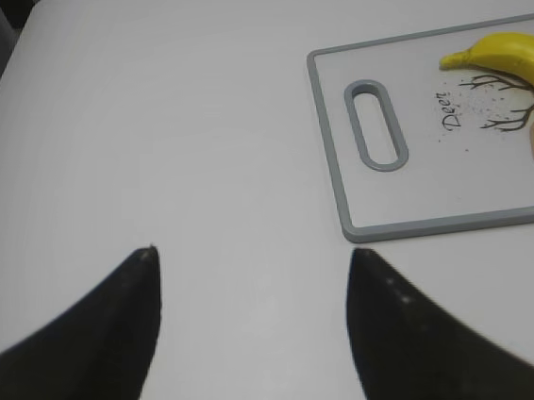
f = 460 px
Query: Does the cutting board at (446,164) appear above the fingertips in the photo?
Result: yes
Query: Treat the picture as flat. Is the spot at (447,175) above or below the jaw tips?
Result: above
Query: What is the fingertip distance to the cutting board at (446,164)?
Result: roughly 316 mm
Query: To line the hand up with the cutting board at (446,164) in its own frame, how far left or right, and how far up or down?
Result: right: 164 mm / down: 67 mm
